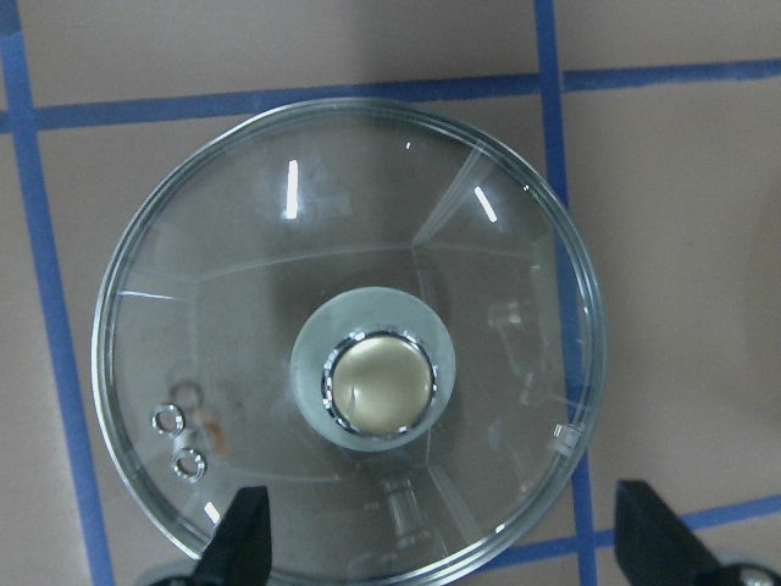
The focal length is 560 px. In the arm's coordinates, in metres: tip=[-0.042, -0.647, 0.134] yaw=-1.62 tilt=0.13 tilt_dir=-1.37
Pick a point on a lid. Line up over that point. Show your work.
Lid: at (243, 243)
Spot straight below the gripper: (404, 426)
Error right in the picture ≈ -0.068 m
Error up in the picture ≈ 0.076 m
Picture right, in the arm's axes = (cos(yaw), sin(yaw)) = (cos(-1.62), sin(-1.62)) = (-0.049, -0.999)
Picture up, in the arm's axes = (-sin(yaw), cos(yaw)) = (0.999, -0.049)
Move = error right * picture right + error up * picture up = -0.068 * (-0.049, -0.999) + 0.076 * (0.999, -0.049) = (0.079, 0.064) m
Goal = tip + move = (-0.042, -0.647) + (0.079, 0.064) = (0.037, -0.583) m
Distance to move = sqrt(0.079^2 + 0.064^2) = 0.102 m
Lined up before moving (within 0.02 m)? 0.102 >= 0.02, so no
